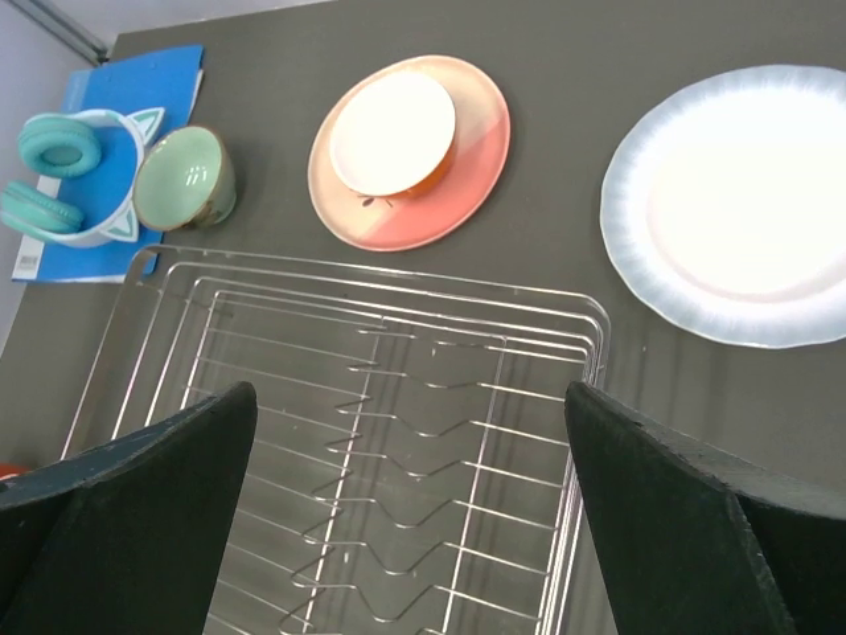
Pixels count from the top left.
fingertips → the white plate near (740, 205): 34.1cm
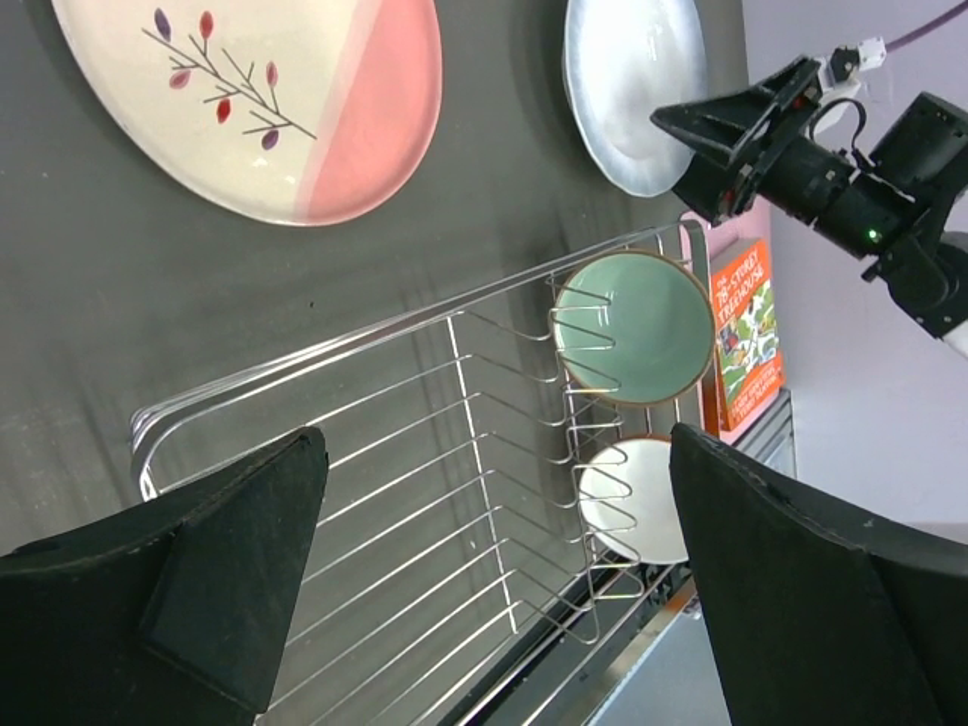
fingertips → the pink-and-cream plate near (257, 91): 26.4cm
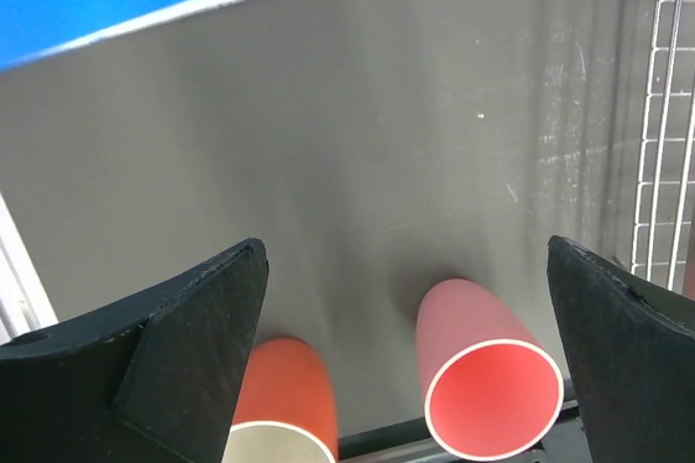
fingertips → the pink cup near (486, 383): 20.5cm
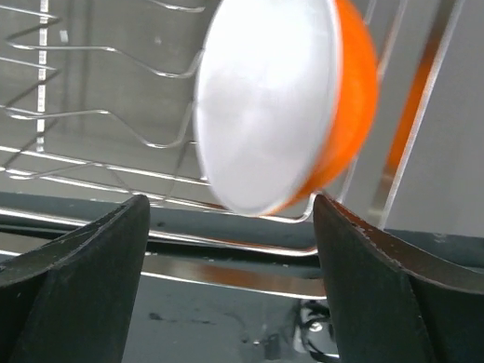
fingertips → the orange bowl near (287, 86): 5.3cm
